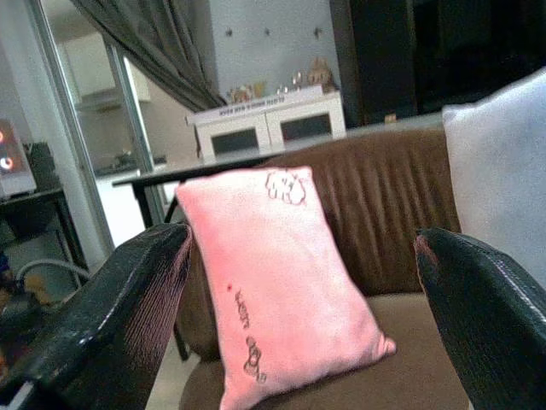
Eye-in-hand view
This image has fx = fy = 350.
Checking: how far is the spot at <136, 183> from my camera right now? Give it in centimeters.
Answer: 107.7
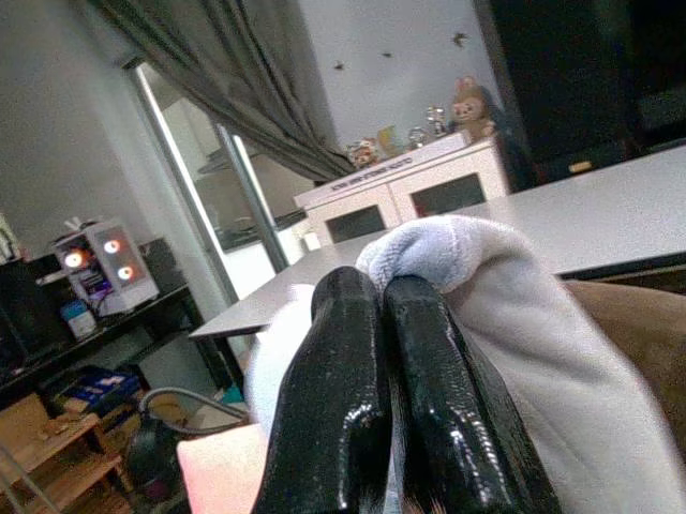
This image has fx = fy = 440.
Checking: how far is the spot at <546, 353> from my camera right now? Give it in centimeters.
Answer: 10.6
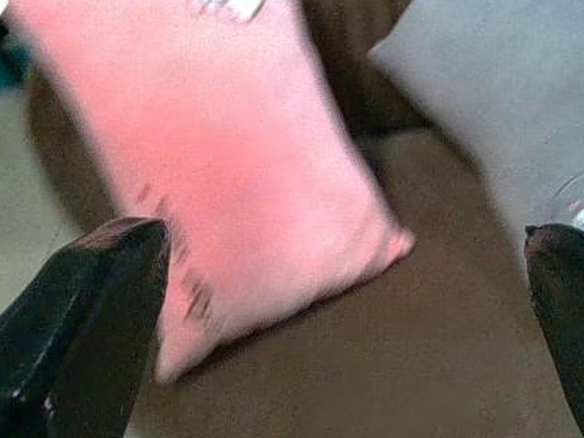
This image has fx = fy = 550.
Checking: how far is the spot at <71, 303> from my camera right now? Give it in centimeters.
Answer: 6.9
